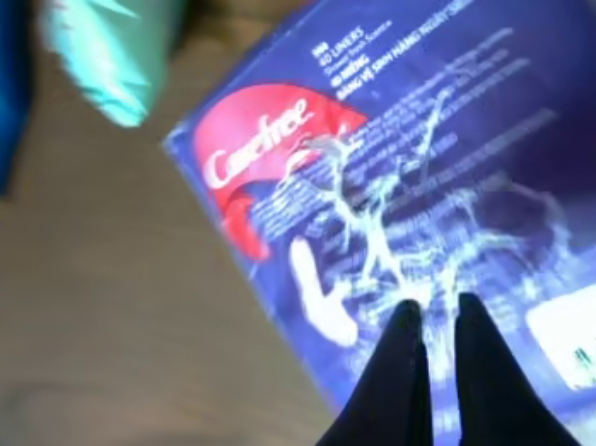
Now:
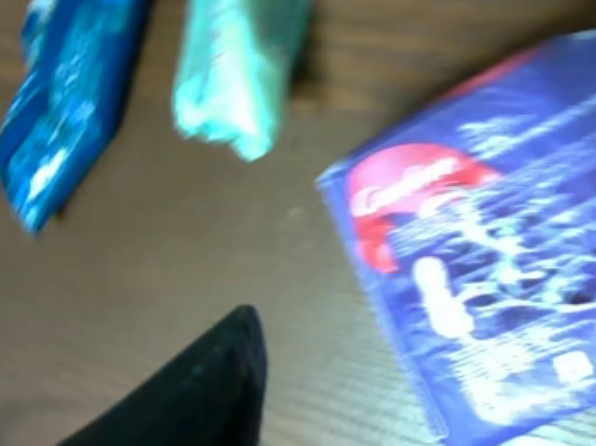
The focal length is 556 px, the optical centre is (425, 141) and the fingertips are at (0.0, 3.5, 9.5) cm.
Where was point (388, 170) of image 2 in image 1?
[235, 125]
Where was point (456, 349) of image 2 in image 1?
[351, 360]
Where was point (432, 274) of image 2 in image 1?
[305, 262]
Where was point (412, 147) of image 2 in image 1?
[256, 91]
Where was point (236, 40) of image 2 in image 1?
out of view
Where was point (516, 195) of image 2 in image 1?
[390, 145]
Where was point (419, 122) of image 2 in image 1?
[263, 53]
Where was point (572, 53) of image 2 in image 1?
out of view
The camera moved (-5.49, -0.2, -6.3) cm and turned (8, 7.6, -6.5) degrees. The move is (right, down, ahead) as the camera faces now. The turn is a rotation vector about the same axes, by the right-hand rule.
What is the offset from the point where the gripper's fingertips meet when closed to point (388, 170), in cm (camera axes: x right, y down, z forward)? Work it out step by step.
In image 1: (235, 125)
Lens distortion: small
With the camera's turn undone = (235, 125) rotated by (-8, -7.6, 6.5) degrees = (146, 177)
Parallax in x = 146 - 388 = -242 px
Pixels from centre = 146 - 425 = -279 px
Depth = (focal length × move right - pixels from centre × move ahead) / parallax = (556 × (-5.49) - (-279) × (-6.3)) / (-242) = (-3052.44 - 1757.7) / (-242) = -4810.14 / (-242) = 19.9 cm
Right of the camera = (x - centre x) × depth / focal length = (388 - 425) × 19.9 / 556 = -1.3 cm
Down from the camera = (y - centre y) × depth / focal length = (170 - 141) × 19.9 / 556 = 1.0 cm
From the fingertips = (right, down, depth) - fingertips = (-1.3, 1.0, 19.9) - (0.0, 3.5, 9.5) = (-1.3, -2.5, 10.4) cm
Would the fingertips close on that exact spot? no
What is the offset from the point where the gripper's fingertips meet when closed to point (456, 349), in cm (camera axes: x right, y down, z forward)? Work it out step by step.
In image 1: (351, 360)
Lens distortion: small
With the camera's turn undone = (351, 360) rotated by (-8, -7.6, 6.5) degrees = (234, 449)
Parallax in x = 234 - 456 = -222 px
Pixels from centre = 234 - 425 = -191 px
Depth = (focal length × move right - pixels from centre × move ahead) / parallax = (556 × (-5.49) - (-191) × (-6.3)) / (-222) = (-3052.44 - 1203.3) / (-222) = -4255.74 / (-222) = 19.2 cm
Right of the camera = (x - centre x) × depth / focal length = (456 - 425) × 19.2 / 556 = 1.1 cm
Down from the camera = (y - centre y) × depth / focal length = (349 - 141) × 19.2 / 556 = 7.2 cm
From the fingertips = (right, down, depth) - fingertips = (1.1, 7.2, 19.2) - (0.0, 3.5, 9.5) = (1.1, 3.7, 9.7) cm
Would the fingertips close on that exact spot? no
